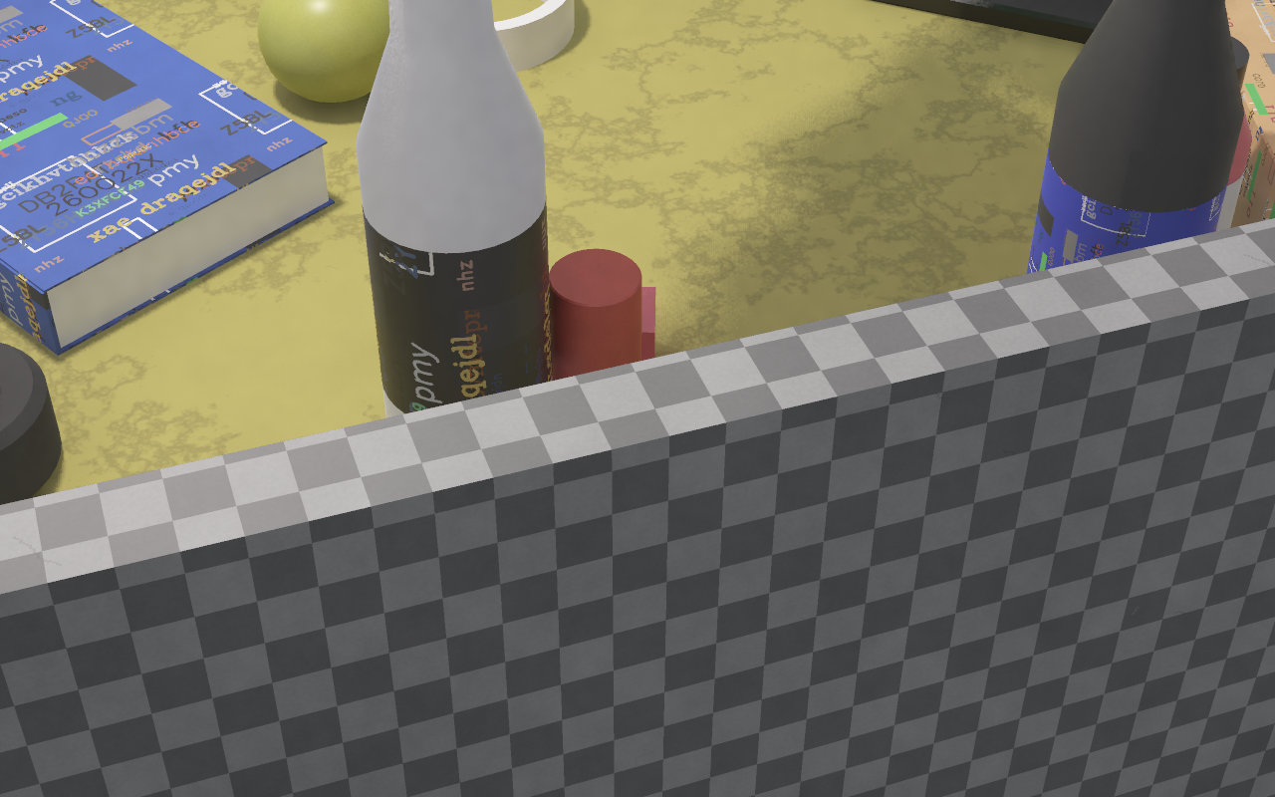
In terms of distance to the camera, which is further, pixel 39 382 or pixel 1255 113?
pixel 1255 113

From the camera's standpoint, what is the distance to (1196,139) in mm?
613

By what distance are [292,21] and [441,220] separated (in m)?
0.28

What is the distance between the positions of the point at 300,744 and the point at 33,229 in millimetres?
468

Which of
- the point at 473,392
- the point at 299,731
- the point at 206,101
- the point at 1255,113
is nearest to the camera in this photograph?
the point at 299,731

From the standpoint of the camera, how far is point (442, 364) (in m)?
0.64

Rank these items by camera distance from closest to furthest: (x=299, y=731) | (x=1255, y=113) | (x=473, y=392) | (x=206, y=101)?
1. (x=299, y=731)
2. (x=473, y=392)
3. (x=1255, y=113)
4. (x=206, y=101)

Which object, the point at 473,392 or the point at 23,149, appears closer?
the point at 473,392

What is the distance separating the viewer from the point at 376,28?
2.796 ft

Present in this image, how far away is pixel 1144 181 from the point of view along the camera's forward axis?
0.62m

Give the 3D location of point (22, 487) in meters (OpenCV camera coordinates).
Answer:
(-0.216, 0.031, 0.681)

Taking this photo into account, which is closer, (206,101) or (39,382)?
(39,382)

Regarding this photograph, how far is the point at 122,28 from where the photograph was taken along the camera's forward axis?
87.3 centimetres

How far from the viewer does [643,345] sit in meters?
0.72

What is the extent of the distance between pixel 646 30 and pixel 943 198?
18.7 centimetres

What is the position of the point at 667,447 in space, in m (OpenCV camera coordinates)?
(0.005, 0.008, 0.328)

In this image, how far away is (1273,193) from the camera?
73.5cm

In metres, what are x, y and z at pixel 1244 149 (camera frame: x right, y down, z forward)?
(0.225, -0.092, 0.718)

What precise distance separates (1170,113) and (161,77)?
444 mm

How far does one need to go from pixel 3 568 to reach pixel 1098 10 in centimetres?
73.1

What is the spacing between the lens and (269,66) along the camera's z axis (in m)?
0.87

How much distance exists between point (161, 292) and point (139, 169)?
5.3 cm

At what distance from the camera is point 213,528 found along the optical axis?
0.31 meters
